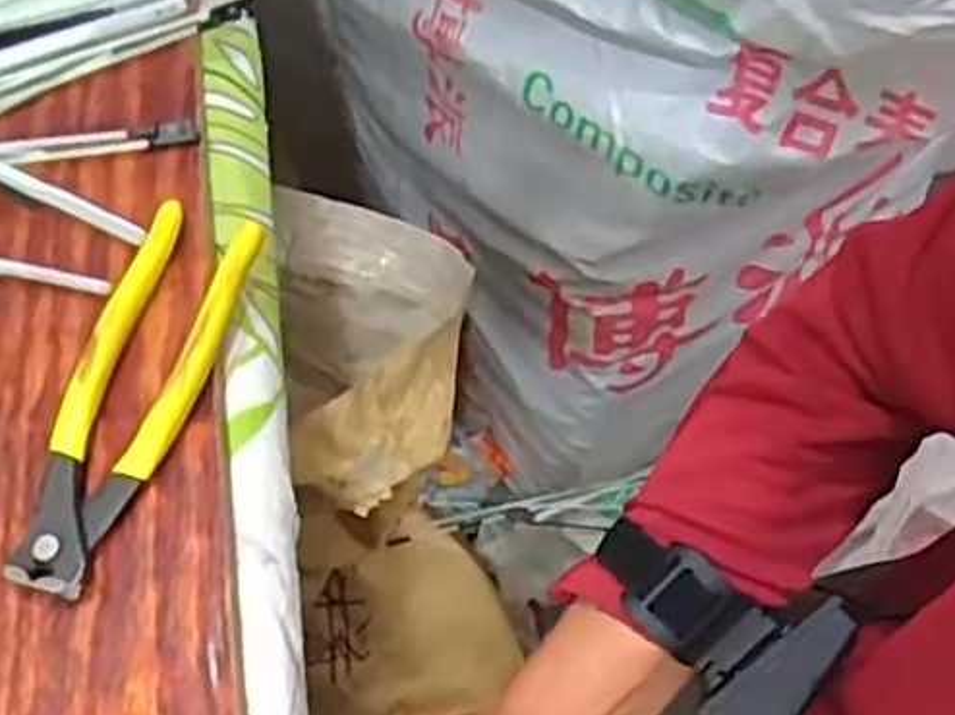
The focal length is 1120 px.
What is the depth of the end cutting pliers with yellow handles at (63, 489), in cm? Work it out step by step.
Endpoints: (252, 220), (70, 603)
Physical size ≈ 16.5 cm
Apparent size = √((252 − 70)² + (603 − 220)²) = 424 px
Depth = focal length × physical size / apparent size = 1120 × 16.5 / 424 = 43.6 cm
